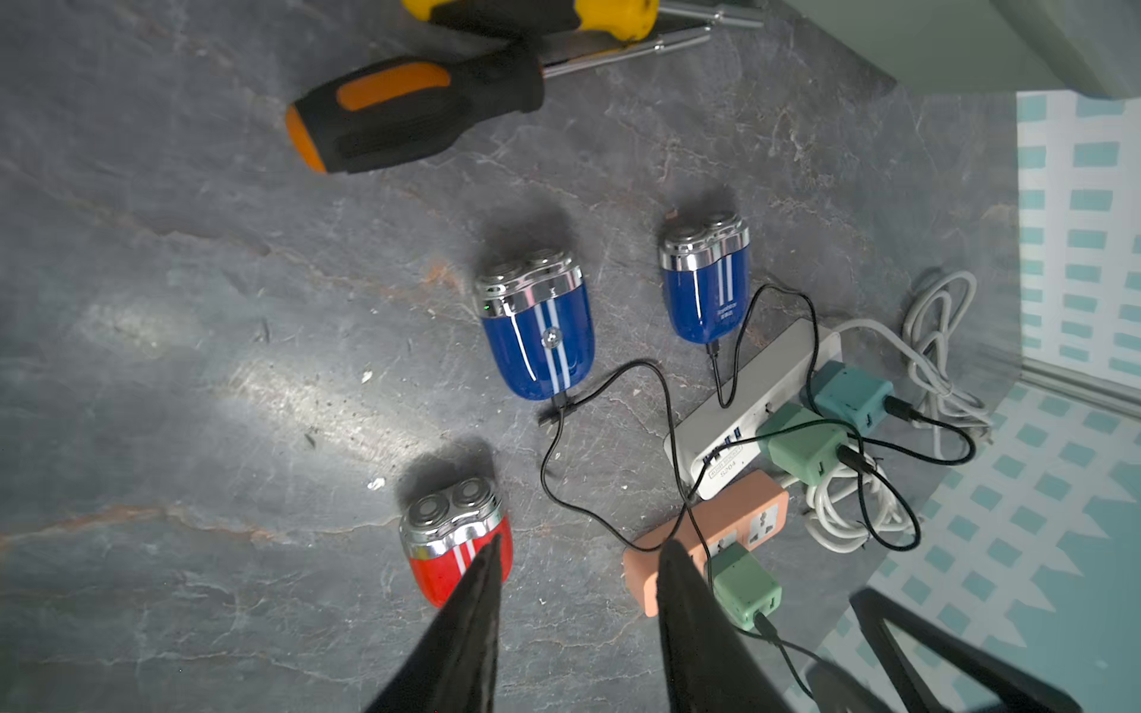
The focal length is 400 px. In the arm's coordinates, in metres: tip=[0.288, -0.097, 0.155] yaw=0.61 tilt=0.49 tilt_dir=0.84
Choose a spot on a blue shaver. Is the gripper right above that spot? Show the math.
Blue shaver: pixel (532, 293)
Spot straight below the gripper: (454, 360)
Offset right in the picture ≈ 0.034 m
Offset up in the picture ≈ 0.038 m
Picture right, in the arm's axes = (cos(yaw), sin(yaw)) = (cos(0.61), sin(0.61)) = (0.820, 0.573)
Picture up, in the arm's axes = (-sin(yaw), cos(yaw)) = (-0.573, 0.820)
Move = offset right × picture right + offset up × picture up = 0.034 × (0.820, 0.573) + 0.038 × (-0.573, 0.820) = (0.006, 0.051) m
Target = tip + move = (0.288, -0.097) + (0.006, 0.051) = (0.294, -0.046) m
Distance to move = √(0.006² + 0.051²) = 0.051 m
Lined up (within 0.02 m)? 0.051 ≥ 0.02, so no
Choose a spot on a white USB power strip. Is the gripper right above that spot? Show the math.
White USB power strip: pixel (770, 379)
Spot straight below the gripper: (454, 360)
Offset right in the picture ≈ 0.223 m
Offset up in the picture ≈ -0.049 m
Picture right, in the arm's axes = (cos(yaw), sin(yaw)) = (cos(0.61), sin(0.61)) = (0.820, 0.573)
Picture up, in the arm's axes = (-sin(yaw), cos(yaw)) = (-0.573, 0.820)
Move = offset right × picture right + offset up × picture up = 0.223 × (0.820, 0.573) + (-0.049) × (-0.573, 0.820) = (0.211, 0.088) m
Target = tip + move = (0.288, -0.097) + (0.211, 0.088) = (0.499, -0.009) m
Distance to move = √(0.211² + 0.088²) = 0.229 m
Lined up (within 0.02 m)? 0.229 ≥ 0.02, so no
